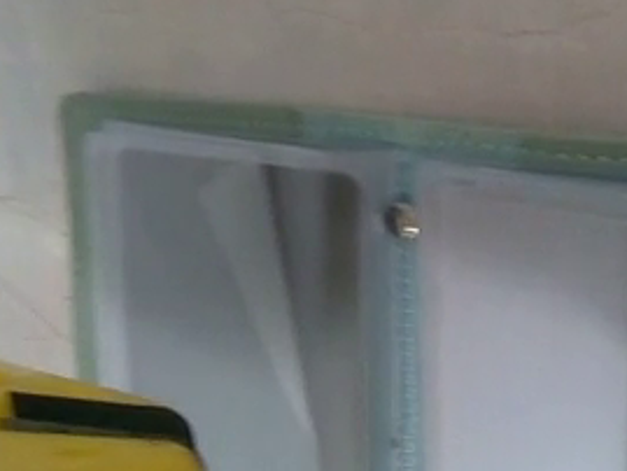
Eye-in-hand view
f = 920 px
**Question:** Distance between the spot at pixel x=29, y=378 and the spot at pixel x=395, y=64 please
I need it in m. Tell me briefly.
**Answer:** 0.069 metres

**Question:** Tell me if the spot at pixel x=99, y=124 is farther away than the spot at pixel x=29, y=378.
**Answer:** yep

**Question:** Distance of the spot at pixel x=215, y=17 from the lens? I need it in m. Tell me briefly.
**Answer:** 0.165 metres from the camera.

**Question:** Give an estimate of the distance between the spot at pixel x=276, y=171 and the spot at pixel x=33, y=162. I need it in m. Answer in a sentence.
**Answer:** It's about 0.072 metres.

